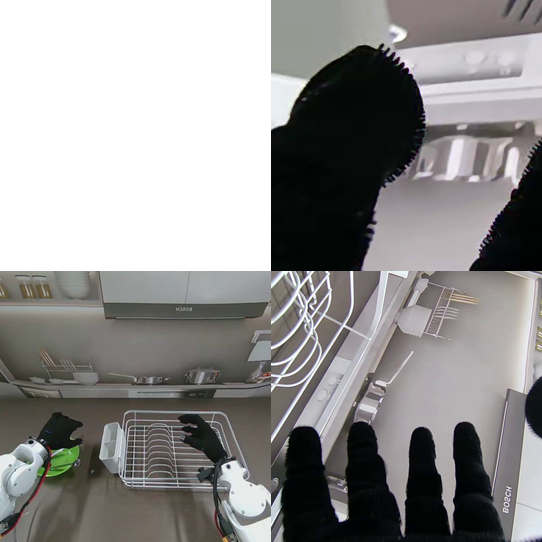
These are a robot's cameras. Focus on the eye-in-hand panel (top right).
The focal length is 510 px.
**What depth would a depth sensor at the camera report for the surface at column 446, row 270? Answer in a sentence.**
Along the camera's viewing axis, the surface at column 446, row 270 is 48.6 centimeters out.

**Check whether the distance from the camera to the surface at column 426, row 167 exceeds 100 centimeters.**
No

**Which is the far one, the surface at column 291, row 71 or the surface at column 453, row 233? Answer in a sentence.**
Of the surface at column 291, row 71 and the surface at column 453, row 233, the one sitting further away is the surface at column 453, row 233.

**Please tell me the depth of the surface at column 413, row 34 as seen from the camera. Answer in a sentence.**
The camera sees the surface at column 413, row 34 at a depth of 53.4 centimeters.

